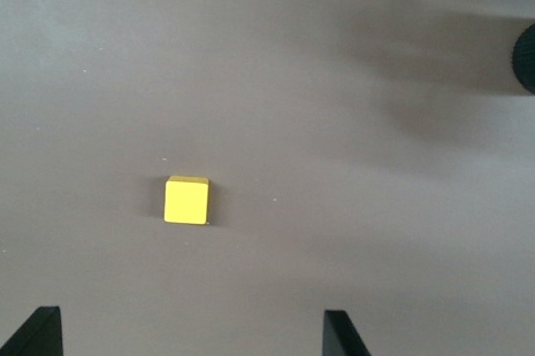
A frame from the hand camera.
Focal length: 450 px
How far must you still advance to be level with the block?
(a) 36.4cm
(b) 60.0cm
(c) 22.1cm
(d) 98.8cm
a
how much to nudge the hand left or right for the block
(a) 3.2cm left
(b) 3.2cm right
a
